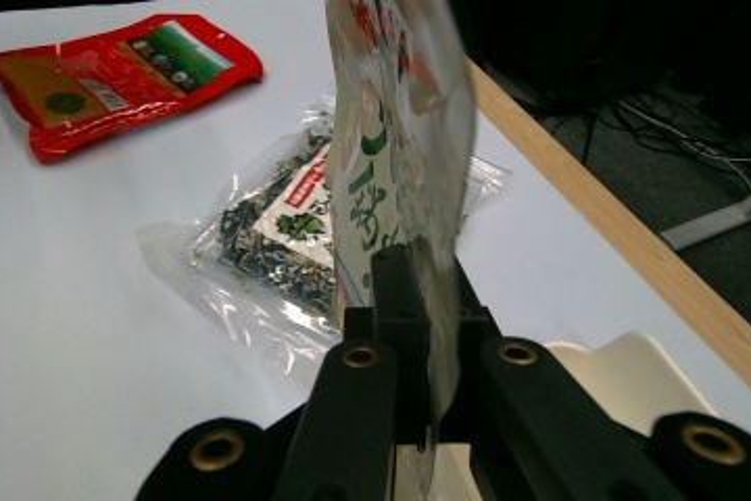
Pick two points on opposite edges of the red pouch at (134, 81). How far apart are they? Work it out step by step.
Real size: about 21.0 cm
Edge pixels: (15, 106), (256, 57)
Size in pixels = sqrt((256 - 15)^2 + (106 - 57)^2) = 246 px
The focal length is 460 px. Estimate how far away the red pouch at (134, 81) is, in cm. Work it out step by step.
Depth = focal length * real size / size in pixels = 460 * 21.0 / 246 = 39.3 cm
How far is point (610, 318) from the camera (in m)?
0.344
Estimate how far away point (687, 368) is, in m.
0.326
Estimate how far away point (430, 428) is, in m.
0.080
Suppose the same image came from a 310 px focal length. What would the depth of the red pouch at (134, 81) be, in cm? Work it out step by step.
Depth = focal length * real size / size in pixels = 310 * 21.0 / 246 = 26.5 cm
